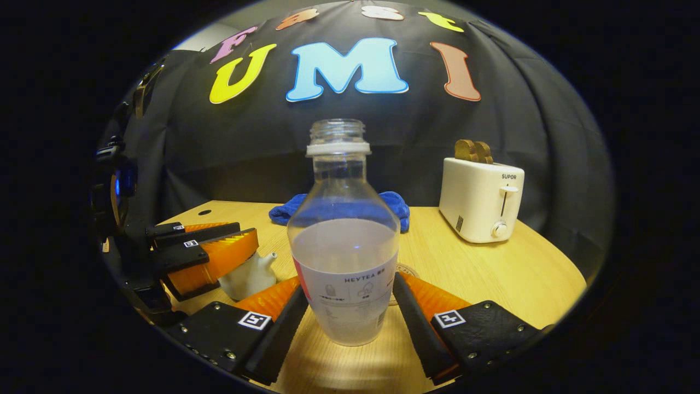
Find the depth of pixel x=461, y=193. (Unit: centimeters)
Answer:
29.2
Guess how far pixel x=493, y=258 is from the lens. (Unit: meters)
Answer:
0.208
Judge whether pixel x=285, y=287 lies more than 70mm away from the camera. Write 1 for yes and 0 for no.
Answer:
1
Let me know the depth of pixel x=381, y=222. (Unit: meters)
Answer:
0.085
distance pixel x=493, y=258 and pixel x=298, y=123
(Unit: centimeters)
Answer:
61.4
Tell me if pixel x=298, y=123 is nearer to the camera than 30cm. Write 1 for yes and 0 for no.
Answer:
0
